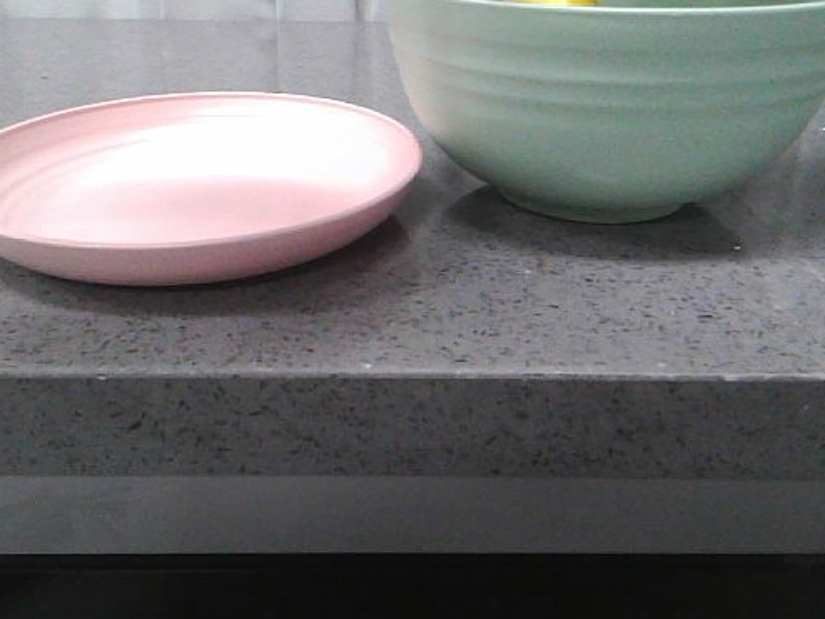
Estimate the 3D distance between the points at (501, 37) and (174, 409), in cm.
16.5
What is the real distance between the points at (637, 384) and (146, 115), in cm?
29.4
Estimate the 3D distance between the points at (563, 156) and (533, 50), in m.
0.041
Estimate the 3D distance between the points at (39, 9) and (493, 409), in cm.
76.2
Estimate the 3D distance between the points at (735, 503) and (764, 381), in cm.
6.8
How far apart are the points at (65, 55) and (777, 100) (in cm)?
75.2
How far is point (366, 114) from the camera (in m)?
0.413
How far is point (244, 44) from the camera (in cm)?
84.4
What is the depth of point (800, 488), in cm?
29.1
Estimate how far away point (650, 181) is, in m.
0.303
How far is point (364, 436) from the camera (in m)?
0.259
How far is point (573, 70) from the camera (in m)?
0.278
